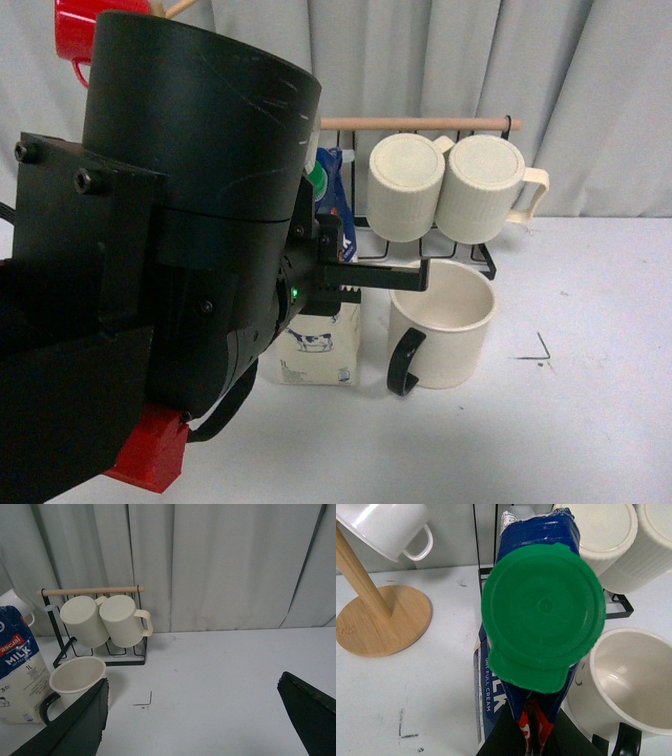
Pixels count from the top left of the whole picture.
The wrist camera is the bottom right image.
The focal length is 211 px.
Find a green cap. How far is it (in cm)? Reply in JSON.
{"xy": [543, 611], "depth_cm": 5.8}
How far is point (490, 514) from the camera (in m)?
0.289
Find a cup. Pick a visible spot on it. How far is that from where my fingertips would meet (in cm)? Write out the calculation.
Where the fingertips would meet: pixel (522, 677), depth ~ 10.2 cm
Cup: pixel (630, 677), depth ~ 23.6 cm
Ahead = object depth - fingertip depth = 23.6 - 10.2 = 13.4 cm
Right of the fingertips ~ 13.4 cm
Down from the fingertips ~ 2.9 cm
Distance = sqrt(ahead**2 + right**2 + down**2) = sqrt(13.4**2 + 13.4**2 + 2.9**2) = 19.2 cm
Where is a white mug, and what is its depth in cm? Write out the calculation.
Position in the image: (383, 528)
Edges: (352, 533), (431, 533)
Apparent size = 431 - 352 = 79 px
Physical size ~ 7.8 cm
Depth = focal length * physical size / apparent size = 211 * 7.8 / 79 = 20.8 cm
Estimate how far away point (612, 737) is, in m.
0.185
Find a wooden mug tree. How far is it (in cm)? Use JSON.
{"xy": [383, 620], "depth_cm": 27.8}
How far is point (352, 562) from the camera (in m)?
0.212
